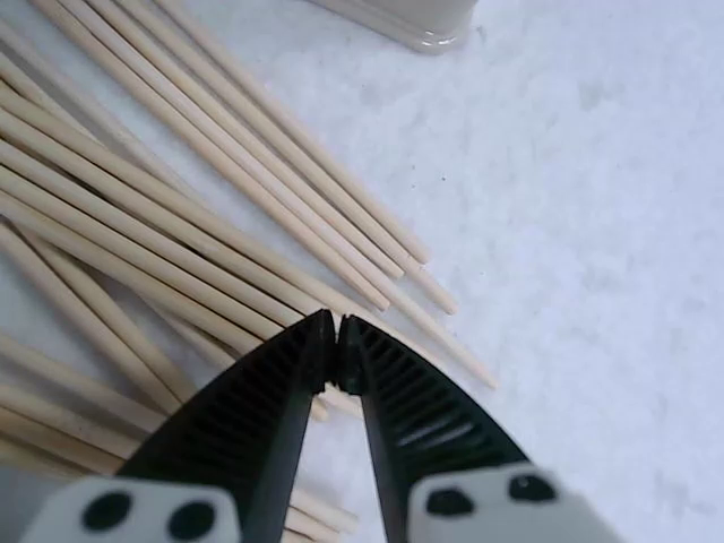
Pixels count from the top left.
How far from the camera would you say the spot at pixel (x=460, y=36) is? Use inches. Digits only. 7.9
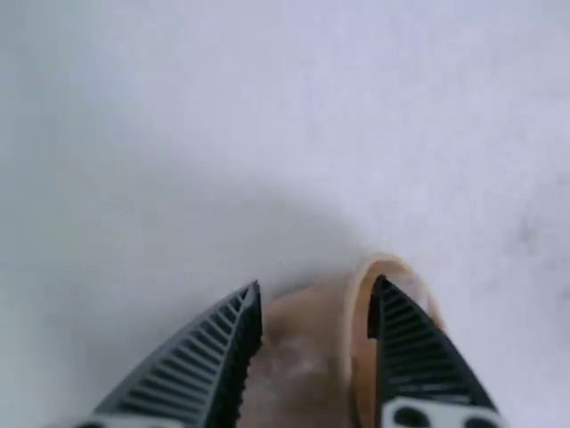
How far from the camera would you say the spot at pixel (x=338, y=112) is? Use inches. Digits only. 6.2
